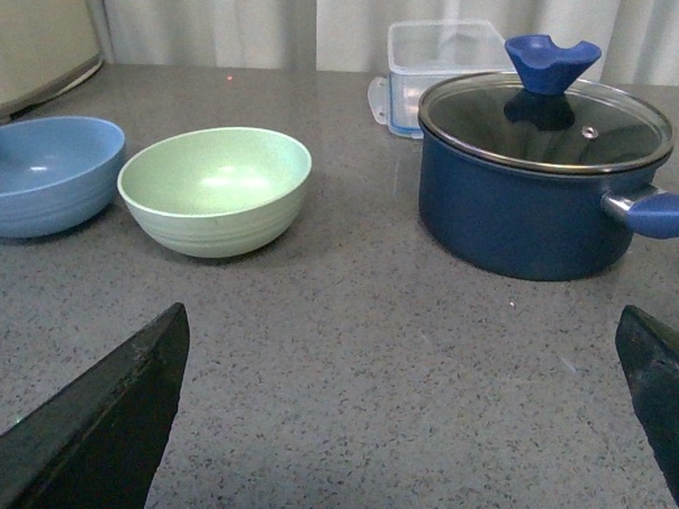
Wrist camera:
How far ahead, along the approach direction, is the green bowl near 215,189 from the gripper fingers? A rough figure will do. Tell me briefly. 290 mm ahead.
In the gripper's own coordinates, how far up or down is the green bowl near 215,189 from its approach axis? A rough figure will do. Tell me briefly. Shift 131 mm down.
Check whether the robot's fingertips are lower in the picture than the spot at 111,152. Yes.
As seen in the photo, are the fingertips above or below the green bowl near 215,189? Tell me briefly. The fingertips appear below the green bowl near 215,189 in the photo.
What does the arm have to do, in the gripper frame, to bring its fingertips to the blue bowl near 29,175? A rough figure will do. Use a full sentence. Shift 275 mm to the left, 127 mm down and 305 mm forward.
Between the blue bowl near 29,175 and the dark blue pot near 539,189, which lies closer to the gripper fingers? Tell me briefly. The dark blue pot, it's closer.
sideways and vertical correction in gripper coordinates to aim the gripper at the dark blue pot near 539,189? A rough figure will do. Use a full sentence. The gripper should go 100 mm to the right and 74 mm down.
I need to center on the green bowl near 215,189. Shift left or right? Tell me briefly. Left.
